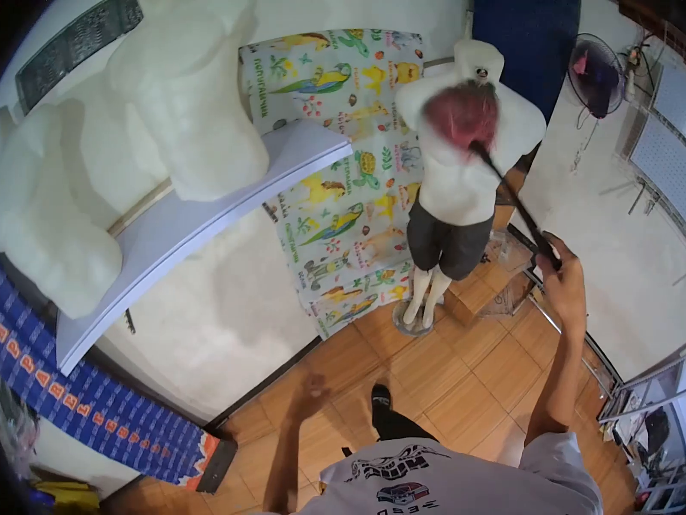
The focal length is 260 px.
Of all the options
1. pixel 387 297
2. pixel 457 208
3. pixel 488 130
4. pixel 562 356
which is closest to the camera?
pixel 562 356

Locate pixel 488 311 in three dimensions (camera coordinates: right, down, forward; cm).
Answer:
(97.6, 36.3, 155.6)

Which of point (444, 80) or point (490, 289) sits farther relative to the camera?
point (490, 289)

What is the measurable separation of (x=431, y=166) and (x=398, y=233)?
2.597ft

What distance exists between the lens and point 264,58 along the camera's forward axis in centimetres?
65.2

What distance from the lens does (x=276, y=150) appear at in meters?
0.718

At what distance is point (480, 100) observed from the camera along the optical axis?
1.610ft

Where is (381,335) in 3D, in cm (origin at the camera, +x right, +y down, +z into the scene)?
(23.9, 49.3, 161.2)

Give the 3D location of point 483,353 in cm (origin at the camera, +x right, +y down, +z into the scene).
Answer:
(87.7, 60.2, 141.0)

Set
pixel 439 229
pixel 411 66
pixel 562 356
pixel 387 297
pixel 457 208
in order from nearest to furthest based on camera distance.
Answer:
1. pixel 562 356
2. pixel 457 208
3. pixel 439 229
4. pixel 411 66
5. pixel 387 297

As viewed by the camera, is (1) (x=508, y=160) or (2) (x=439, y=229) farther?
(2) (x=439, y=229)

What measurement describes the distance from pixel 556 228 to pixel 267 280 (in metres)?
1.730

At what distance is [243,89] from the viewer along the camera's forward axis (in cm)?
68.4

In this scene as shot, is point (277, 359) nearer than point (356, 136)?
No

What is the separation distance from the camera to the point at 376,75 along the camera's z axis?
958 millimetres

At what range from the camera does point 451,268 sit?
112.5 centimetres

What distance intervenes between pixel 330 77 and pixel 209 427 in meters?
1.813

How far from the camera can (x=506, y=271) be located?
59.33 inches

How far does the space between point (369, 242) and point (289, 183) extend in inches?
31.25

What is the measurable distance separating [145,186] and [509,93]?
3.578 ft

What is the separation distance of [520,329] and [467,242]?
1058mm

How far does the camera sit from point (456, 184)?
654 millimetres

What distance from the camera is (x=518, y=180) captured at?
1.441 meters
